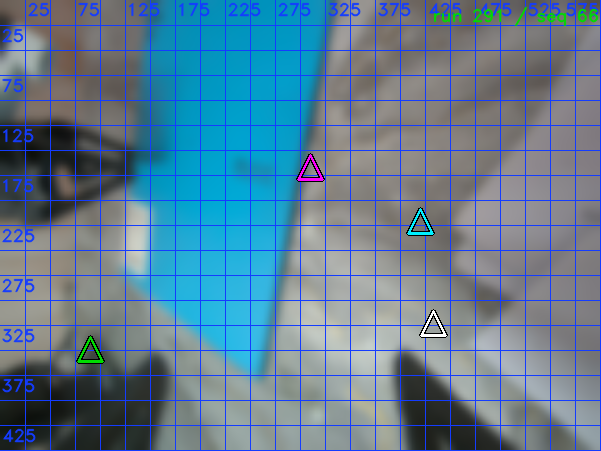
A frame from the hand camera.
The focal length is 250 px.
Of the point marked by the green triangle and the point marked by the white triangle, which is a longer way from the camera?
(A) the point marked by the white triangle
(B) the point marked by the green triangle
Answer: (B)
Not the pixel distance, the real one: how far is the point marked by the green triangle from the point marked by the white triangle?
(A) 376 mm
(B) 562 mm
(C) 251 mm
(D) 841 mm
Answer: (B)
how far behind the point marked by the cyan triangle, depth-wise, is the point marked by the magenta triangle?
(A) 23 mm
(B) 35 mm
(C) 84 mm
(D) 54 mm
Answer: (B)
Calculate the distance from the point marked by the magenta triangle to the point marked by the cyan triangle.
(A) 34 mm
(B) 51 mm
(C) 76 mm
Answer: (C)
